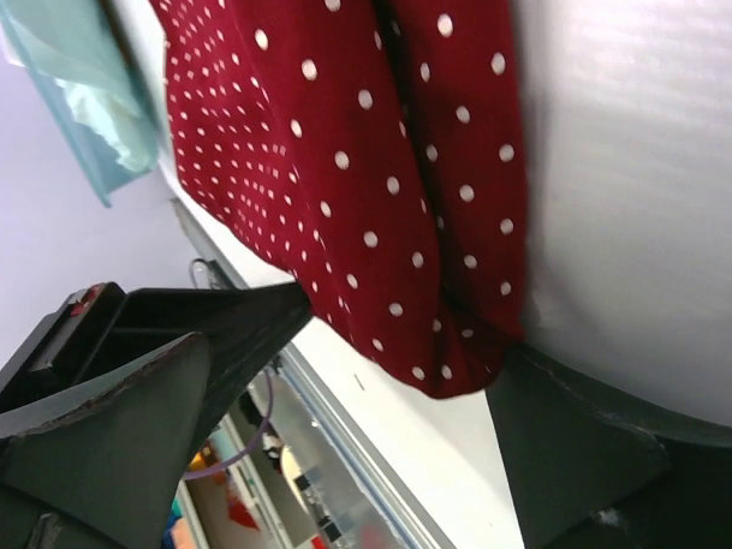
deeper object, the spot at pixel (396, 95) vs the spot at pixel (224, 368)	The spot at pixel (224, 368).
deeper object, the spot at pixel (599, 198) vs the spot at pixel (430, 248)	The spot at pixel (430, 248).
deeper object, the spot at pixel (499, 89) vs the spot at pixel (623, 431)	The spot at pixel (499, 89).
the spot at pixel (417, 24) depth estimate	0.093 m.
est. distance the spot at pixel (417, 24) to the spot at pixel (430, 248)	0.047 m.
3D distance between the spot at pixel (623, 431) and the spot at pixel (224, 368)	0.147 m.
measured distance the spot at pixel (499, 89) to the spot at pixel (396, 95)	0.022 m.
